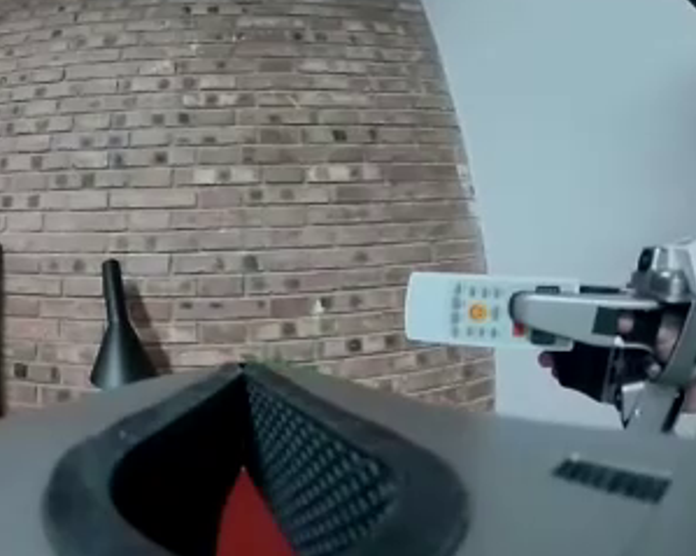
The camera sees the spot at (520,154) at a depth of 948 millimetres.
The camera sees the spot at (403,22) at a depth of 1091 millimetres.
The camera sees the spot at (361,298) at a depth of 990 millimetres.
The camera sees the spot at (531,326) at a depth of 283 millimetres.
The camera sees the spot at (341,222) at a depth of 975 millimetres.
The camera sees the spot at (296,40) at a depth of 951 millimetres.
